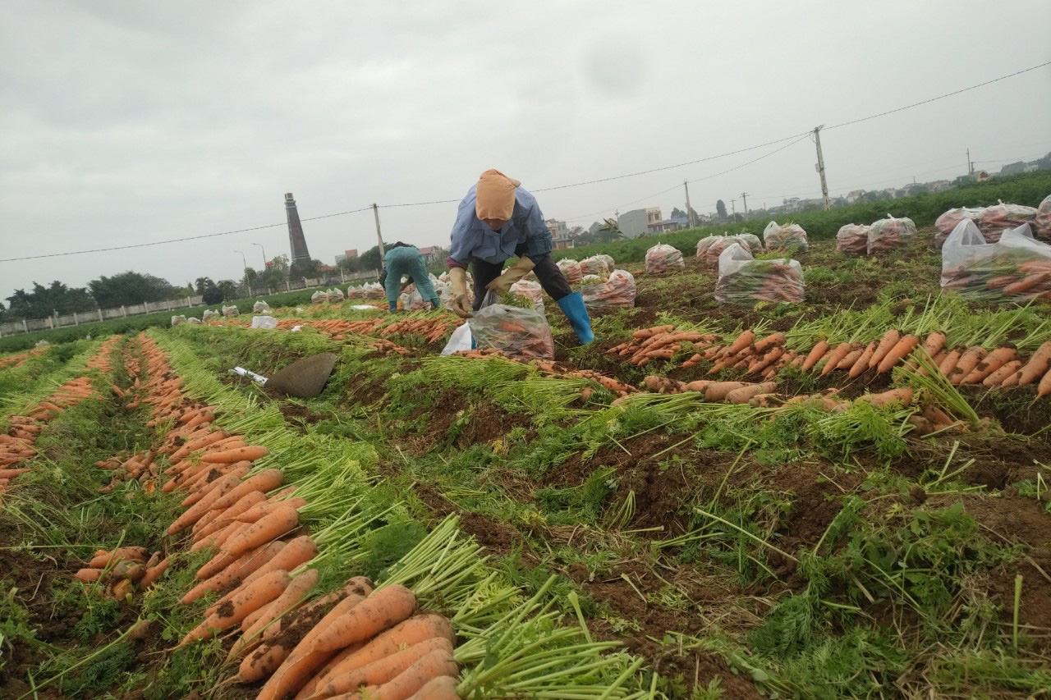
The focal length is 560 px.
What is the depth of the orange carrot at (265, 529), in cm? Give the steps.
Edge pixels: (224, 551), (298, 511)
Physical span ≈ 39.6 cm
Apparent span = √((298 − 224)² + (551 − 511)²) = 84 px
Depth = focal length × physical span / apparent span = 560 × 39.6 / 84 = 264.0 cm
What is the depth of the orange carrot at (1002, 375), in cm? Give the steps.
Edge pixels: (984, 386), (1021, 361)
Physical span ≈ 26.4 cm
Apparent span = √((1021 − 984)² + (386 − 361)²) = 45 px
Depth = focal length × physical span / apparent span = 560 × 26.4 / 45 = 328.5 cm
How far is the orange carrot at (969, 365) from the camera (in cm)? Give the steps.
Edge pixels: (950, 380), (982, 347)
Physical span ≈ 28.8 cm
Apparent span = √((982 − 950)² + (380 − 347)²) = 46 px
Depth = focal length × physical span / apparent span = 560 × 28.8 / 46 = 350.6 cm
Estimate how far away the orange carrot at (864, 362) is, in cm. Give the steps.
Edge pixels: (877, 342), (851, 378)
Physical span ≈ 31.4 cm
Apparent span = √((877 − 851)² + (378 − 342)²) = 44 px
Depth = focal length × physical span / apparent span = 560 × 31.4 / 44 = 399.6 cm
